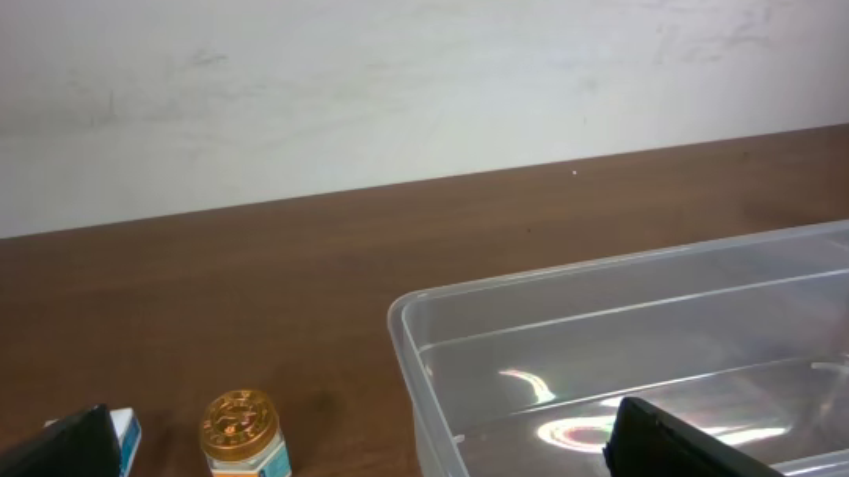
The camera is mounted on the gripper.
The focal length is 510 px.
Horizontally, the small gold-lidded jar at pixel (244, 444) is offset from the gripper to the left.
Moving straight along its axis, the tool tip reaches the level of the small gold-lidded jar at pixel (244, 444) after 10.8 cm.
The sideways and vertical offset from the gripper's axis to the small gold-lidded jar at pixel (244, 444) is 6.0 cm left and 12.1 cm down.
